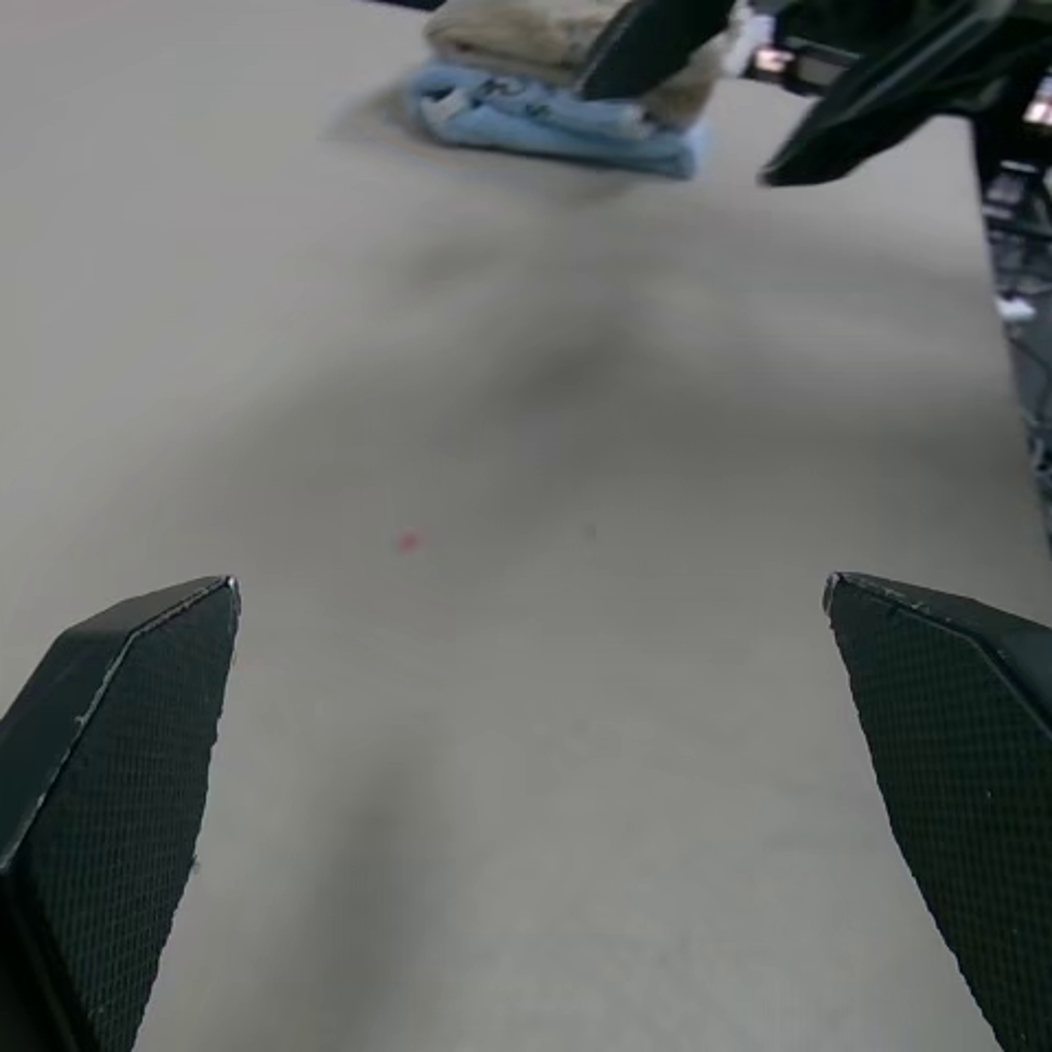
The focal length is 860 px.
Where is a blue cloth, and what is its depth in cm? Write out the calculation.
Location: (467, 108)
Edges: (407, 96), (698, 149)
Size in pixels = √((698 - 407)² + (149 - 96)²) = 296 px
True size ≈ 16.1 cm
Distance from the camera = focal length × true size / size in pixels = 860 × 16.1 / 296 = 46.8 cm
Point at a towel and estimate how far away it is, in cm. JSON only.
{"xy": [522, 38], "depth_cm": 44.6}
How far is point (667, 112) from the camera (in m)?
0.45
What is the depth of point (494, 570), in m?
0.21
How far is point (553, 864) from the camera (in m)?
0.16
